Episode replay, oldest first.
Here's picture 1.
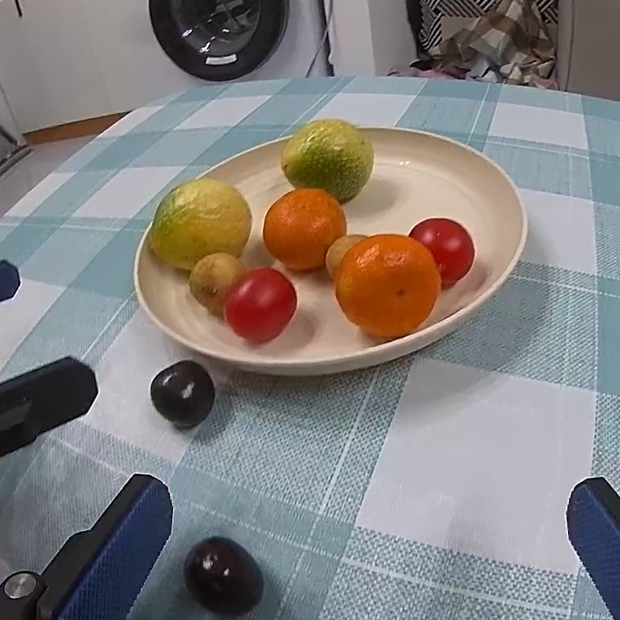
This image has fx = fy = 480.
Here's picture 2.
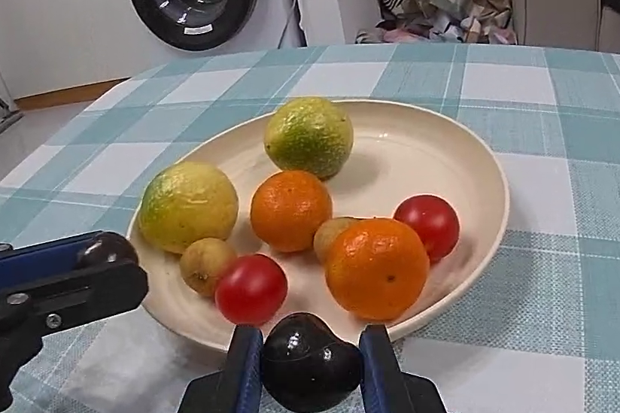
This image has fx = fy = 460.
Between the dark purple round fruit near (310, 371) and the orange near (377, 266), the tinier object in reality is the dark purple round fruit.
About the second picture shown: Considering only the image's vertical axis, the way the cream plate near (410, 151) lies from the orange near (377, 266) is up.
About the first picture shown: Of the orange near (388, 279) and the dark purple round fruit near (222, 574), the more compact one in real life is the dark purple round fruit.
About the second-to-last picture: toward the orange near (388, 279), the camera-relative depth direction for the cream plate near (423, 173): closer
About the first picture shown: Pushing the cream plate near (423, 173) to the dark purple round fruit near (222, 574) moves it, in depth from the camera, closer
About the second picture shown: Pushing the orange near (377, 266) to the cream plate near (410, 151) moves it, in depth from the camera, farther
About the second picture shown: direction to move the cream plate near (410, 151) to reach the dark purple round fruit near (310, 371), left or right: left
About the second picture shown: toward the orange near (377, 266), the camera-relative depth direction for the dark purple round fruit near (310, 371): farther
